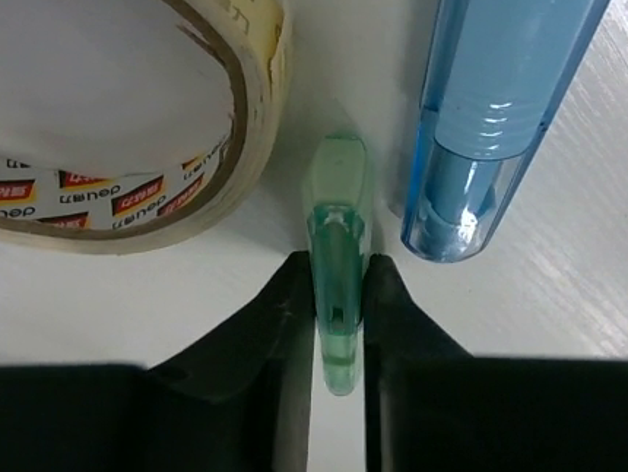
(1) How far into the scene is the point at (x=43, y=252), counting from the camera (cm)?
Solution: 16.7 cm from the camera.
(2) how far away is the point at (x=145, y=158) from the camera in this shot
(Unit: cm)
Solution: The depth is 13.6 cm.
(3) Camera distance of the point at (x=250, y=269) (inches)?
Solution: It's roughly 6.3 in from the lens.
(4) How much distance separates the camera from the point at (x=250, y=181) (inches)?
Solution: I'd say 4.5 in.
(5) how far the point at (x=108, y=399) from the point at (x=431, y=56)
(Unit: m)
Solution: Looks like 0.081 m.
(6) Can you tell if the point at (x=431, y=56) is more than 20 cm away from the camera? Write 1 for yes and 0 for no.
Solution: 0
